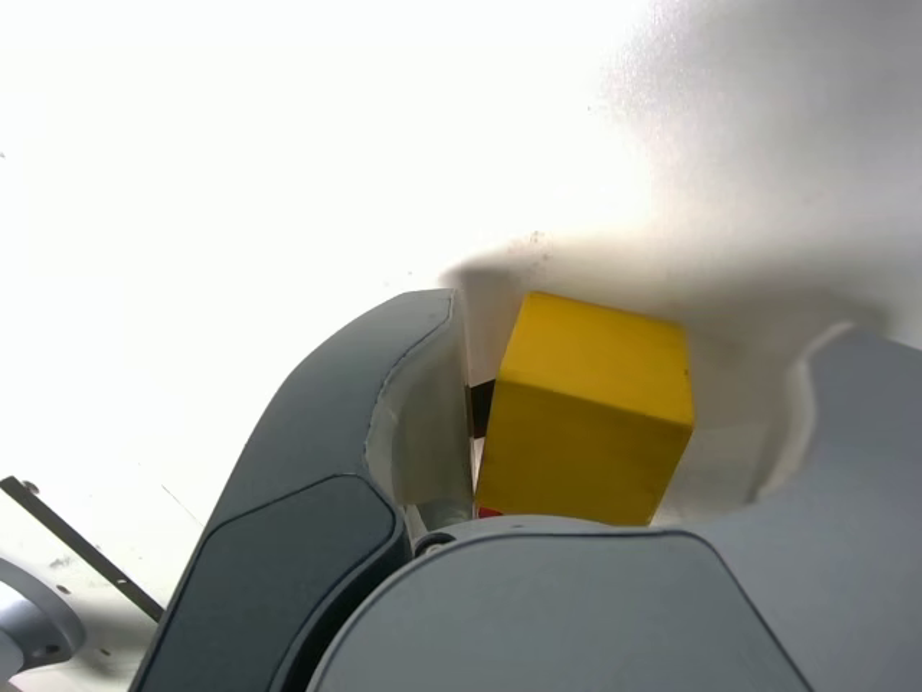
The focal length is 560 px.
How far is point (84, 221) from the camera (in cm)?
17.8
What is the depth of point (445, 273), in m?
0.152
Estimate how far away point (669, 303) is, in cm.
14.0
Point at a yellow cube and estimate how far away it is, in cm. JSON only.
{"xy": [591, 426], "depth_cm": 11.4}
